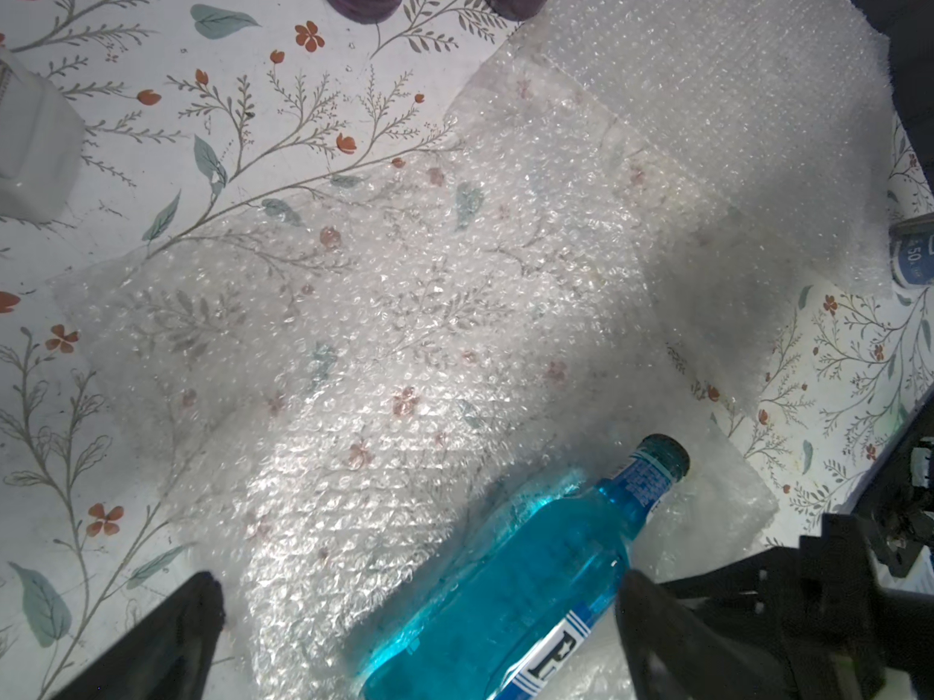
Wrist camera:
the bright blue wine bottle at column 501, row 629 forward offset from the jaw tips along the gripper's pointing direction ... 0.048 m.
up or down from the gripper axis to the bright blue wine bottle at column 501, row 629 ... Down.
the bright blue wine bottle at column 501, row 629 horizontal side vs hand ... Right.
